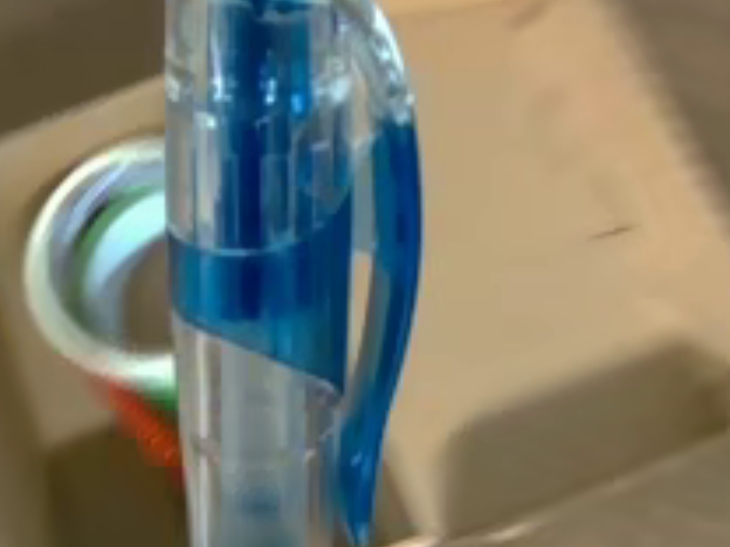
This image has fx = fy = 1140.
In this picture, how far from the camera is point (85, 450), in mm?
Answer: approximately 483 mm
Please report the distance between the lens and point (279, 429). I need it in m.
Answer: approximately 0.079 m
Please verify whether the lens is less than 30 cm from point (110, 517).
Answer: no
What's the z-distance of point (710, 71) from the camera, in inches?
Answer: approximately 20.4 in
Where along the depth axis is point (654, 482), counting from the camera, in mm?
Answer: approximately 472 mm
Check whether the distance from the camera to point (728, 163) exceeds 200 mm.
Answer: yes
